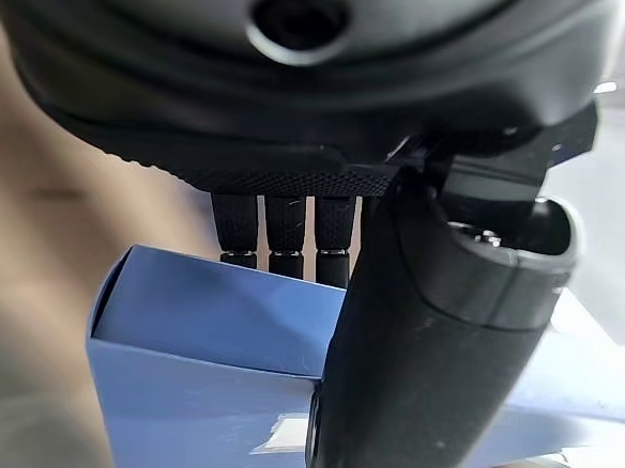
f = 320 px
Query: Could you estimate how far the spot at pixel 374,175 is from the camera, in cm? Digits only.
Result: 10.1
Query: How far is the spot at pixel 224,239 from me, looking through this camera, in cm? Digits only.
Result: 14.1
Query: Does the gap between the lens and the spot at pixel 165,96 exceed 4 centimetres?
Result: yep
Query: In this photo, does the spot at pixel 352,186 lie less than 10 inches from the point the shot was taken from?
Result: yep
